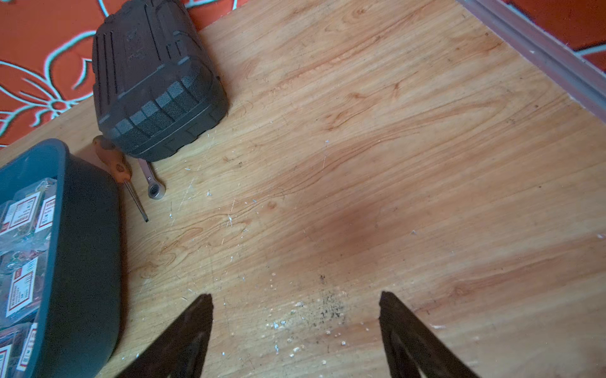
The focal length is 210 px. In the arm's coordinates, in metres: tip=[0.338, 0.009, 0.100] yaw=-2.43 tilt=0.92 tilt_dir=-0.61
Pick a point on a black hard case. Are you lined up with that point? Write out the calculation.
Black hard case: at (154, 82)
Going straight down, the gripper lands at: (330, 297)
Error right in the image ≈ -0.164 m
Error up in the image ≈ 0.191 m
Image right, in the arm's axes = (cos(yaw), sin(yaw)) = (cos(-2.43), sin(-2.43)) = (-0.757, -0.653)
Image up, in the arm's axes = (-sin(yaw), cos(yaw)) = (0.653, -0.757)
Move = error right × image right + error up × image up = -0.164 × (-0.757, -0.653) + 0.191 × (0.653, -0.757) = (0.249, -0.037) m
Target = tip + move = (0.338, 0.009) + (0.249, -0.037) = (0.587, -0.028) m
Length of the move = √(0.249² + (-0.037)²) = 0.252 m
Lined up (within 0.02 m)? 0.252 ≥ 0.02, so no
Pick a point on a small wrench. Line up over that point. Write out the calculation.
Small wrench: at (152, 186)
Going straight down, the gripper lands at: (330, 297)
Error right in the image ≈ -0.209 m
Error up in the image ≈ 0.109 m
Image right, in the arm's axes = (cos(yaw), sin(yaw)) = (cos(-2.43), sin(-2.43)) = (-0.757, -0.653)
Image up, in the arm's axes = (-sin(yaw), cos(yaw)) = (0.653, -0.757)
Move = error right × image right + error up × image up = -0.209 × (-0.757, -0.653) + 0.109 × (0.653, -0.757) = (0.229, 0.054) m
Target = tip + move = (0.338, 0.009) + (0.229, 0.054) = (0.567, 0.063) m
Length of the move = √(0.229² + 0.054²) = 0.235 m
Lined up to begin with (within 0.02 m)? 0.235 ≥ 0.02, so no
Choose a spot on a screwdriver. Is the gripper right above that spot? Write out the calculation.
Screwdriver: at (121, 167)
Going straight down, the gripper lands at: (330, 297)
Error right in the image ≈ -0.267 m
Error up in the image ≈ 0.139 m
Image right, in the arm's axes = (cos(yaw), sin(yaw)) = (cos(-2.43), sin(-2.43)) = (-0.757, -0.653)
Image up, in the arm's axes = (-sin(yaw), cos(yaw)) = (0.653, -0.757)
Move = error right × image right + error up × image up = -0.267 × (-0.757, -0.653) + 0.139 × (0.653, -0.757) = (0.293, 0.069) m
Target = tip + move = (0.338, 0.009) + (0.293, 0.069) = (0.631, 0.078) m
Length of the move = √(0.293² + 0.069²) = 0.301 m
Lined up (within 0.02 m)? 0.301 ≥ 0.02, so no
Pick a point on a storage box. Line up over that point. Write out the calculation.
Storage box: at (82, 245)
Going straight down, the gripper lands at: (330, 297)
Error right in the image ≈ -0.216 m
Error up in the image ≈ 0.036 m
Image right, in the arm's axes = (cos(yaw), sin(yaw)) = (cos(-2.43), sin(-2.43)) = (-0.757, -0.653)
Image up, in the arm's axes = (-sin(yaw), cos(yaw)) = (0.653, -0.757)
Move = error right × image right + error up × image up = -0.216 × (-0.757, -0.653) + 0.036 × (0.653, -0.757) = (0.187, 0.114) m
Target = tip + move = (0.338, 0.009) + (0.187, 0.114) = (0.525, 0.123) m
Length of the move = √(0.187² + 0.114²) = 0.219 m
Lined up to begin with (within 0.02 m)? 0.219 ≥ 0.02, so no
